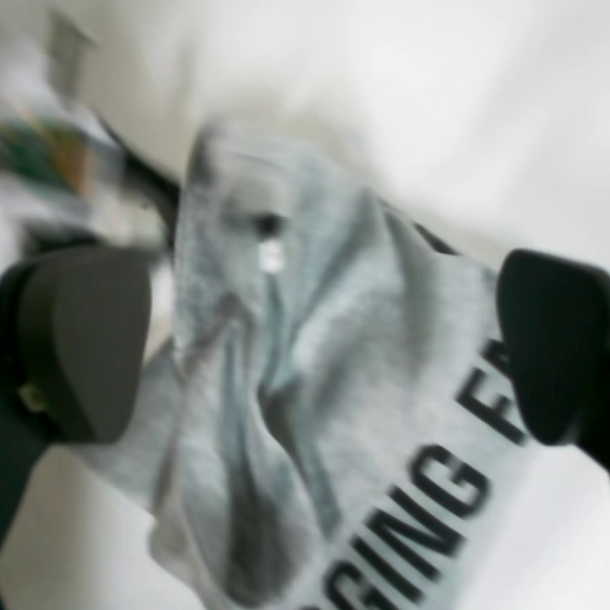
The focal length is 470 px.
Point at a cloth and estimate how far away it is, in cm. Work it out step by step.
Position in the image: (323, 450)
Opposite edges: (173, 343), (521, 475)
Size in pixels = sqrt((521 - 173)^2 + (475 - 343)^2) = 372 px
True size: about 19.6 cm
Distance = focal length * true size / size in pixels = 470 * 19.6 / 372 = 24.8 cm
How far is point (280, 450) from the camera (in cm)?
24.6
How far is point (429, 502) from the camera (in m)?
0.24
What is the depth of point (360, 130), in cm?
27.7
